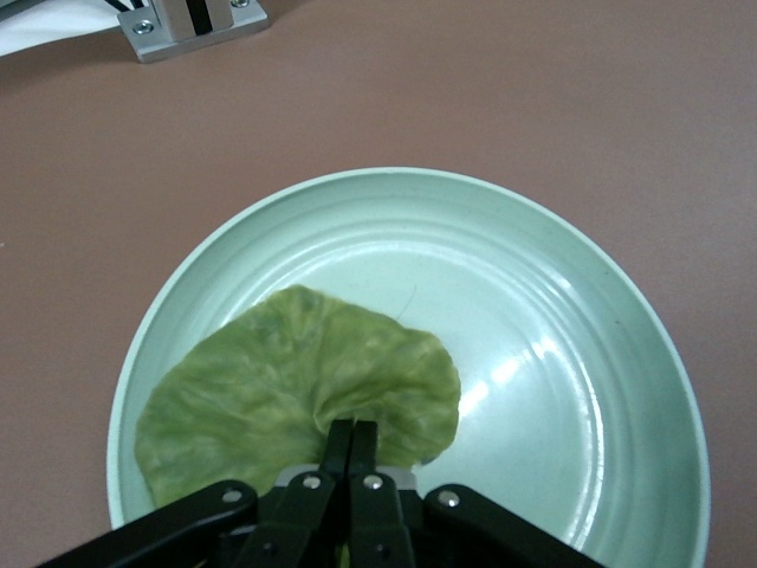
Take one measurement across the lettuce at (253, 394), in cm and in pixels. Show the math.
Physical size ~ 10.7 cm
Edge pixels: (140, 415), (450, 358)
Size in pixels = sqrt((450 - 140)**2 + (415 - 358)**2) = 315 px
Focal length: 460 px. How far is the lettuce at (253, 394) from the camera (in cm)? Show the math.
Distance = focal length * physical size / size in pixels = 460 * 10.7 / 315 = 15.6 cm
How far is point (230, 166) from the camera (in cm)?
22.9
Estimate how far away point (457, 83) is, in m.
0.269
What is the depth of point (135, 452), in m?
0.144
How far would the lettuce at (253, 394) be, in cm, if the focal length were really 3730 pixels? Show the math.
Distance = focal length * physical size / size in pixels = 3730 * 10.7 / 315 = 126.7 cm
